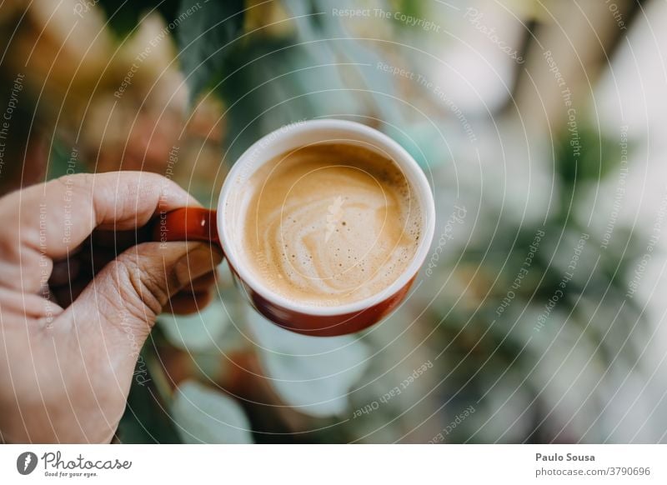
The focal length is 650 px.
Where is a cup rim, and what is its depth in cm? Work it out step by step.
Position in the image: (383, 145)
Endpoints: (220, 243), (430, 190)
Size in pixels = √((430 − 220)² + (243 − 190)²) = 217 px
True size ≈ 6.4 cm
Depth = focal length × true size / size in pixels = 650 × 6.4 / 217 = 19.2 cm
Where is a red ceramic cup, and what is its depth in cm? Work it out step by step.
Position in the image: (233, 227)
Endpoints: (161, 217), (431, 239)
Size in pixels = √((431 − 161)² + (239 − 217)²) = 271 px
True size ≈ 8.2 cm
Depth = focal length × true size / size in pixels = 650 × 8.2 / 271 = 19.7 cm
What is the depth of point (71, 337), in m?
0.215
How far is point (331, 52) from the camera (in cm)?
22.2
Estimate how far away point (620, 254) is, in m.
0.220
